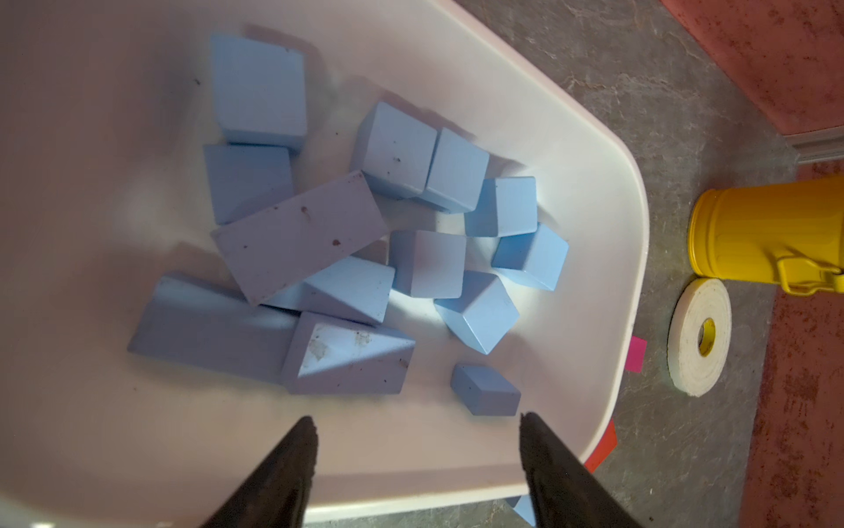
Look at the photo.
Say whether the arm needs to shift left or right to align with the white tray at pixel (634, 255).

The white tray at pixel (634, 255)? right.

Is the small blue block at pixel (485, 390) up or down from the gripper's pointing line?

It's down.

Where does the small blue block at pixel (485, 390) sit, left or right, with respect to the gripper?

Looks like right.

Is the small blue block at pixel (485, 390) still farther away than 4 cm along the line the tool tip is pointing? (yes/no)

Yes.

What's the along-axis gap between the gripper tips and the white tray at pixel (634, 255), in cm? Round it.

Approximately 9 cm.

